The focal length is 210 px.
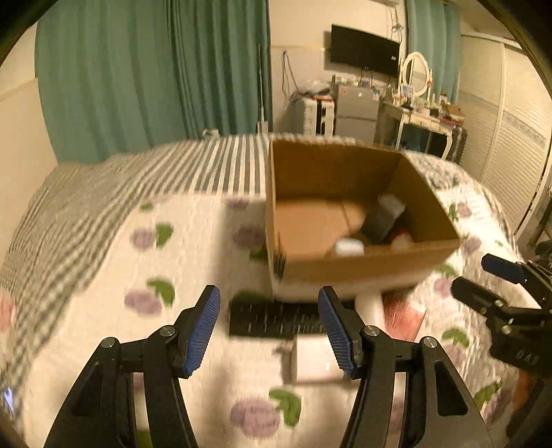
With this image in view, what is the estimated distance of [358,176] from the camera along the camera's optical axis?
314 mm

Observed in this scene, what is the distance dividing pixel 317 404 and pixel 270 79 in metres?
2.230

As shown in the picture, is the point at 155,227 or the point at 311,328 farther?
the point at 155,227

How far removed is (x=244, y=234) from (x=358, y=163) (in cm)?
20.7

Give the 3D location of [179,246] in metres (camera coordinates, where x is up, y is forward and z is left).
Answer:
(-0.016, 0.278, 0.122)

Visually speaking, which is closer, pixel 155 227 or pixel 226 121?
pixel 155 227

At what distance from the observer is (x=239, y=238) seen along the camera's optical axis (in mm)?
295

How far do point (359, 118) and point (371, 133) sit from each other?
20.4 centimetres

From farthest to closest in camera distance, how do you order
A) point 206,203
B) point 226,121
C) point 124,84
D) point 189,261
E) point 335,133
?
point 226,121, point 335,133, point 124,84, point 206,203, point 189,261

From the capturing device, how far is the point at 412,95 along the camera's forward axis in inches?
55.07

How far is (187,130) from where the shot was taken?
194.0 cm

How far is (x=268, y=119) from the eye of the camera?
194.6 centimetres

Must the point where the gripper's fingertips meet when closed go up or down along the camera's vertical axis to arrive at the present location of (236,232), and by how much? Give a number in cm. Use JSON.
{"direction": "up", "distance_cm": 3.9}

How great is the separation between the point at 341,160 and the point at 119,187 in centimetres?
42.1

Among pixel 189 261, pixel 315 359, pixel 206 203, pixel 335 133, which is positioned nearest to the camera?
pixel 315 359

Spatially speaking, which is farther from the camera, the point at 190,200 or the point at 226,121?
the point at 226,121

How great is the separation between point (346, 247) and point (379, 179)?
0.500 ft

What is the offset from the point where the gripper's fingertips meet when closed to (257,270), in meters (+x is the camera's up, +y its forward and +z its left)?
(-0.010, 0.138, 0.012)

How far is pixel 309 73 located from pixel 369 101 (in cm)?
62.7

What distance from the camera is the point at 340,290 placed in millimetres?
203

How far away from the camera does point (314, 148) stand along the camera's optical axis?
0.901 feet

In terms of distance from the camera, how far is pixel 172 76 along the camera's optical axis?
1462mm

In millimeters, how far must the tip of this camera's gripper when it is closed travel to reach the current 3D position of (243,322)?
103

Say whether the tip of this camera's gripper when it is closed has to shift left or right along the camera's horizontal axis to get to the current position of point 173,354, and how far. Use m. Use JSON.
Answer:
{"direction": "left", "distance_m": 0.035}

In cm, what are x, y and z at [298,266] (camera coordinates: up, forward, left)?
(-2.4, 16.1, -2.4)

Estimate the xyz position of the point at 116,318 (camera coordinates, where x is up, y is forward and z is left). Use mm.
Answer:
(-93, 180, 169)

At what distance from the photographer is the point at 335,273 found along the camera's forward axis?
17.1 cm
